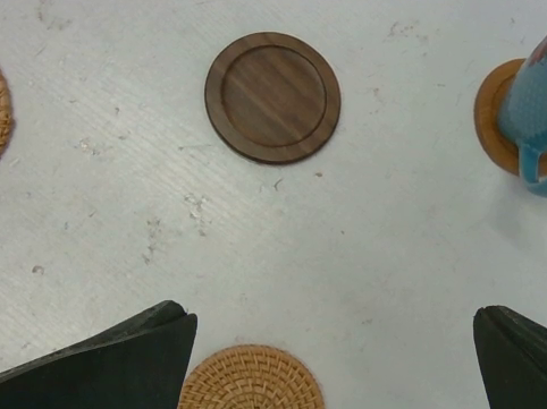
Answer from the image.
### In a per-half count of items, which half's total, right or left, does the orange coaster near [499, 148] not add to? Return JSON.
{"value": "left"}

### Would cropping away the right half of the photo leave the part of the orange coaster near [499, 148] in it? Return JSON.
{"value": "no"}

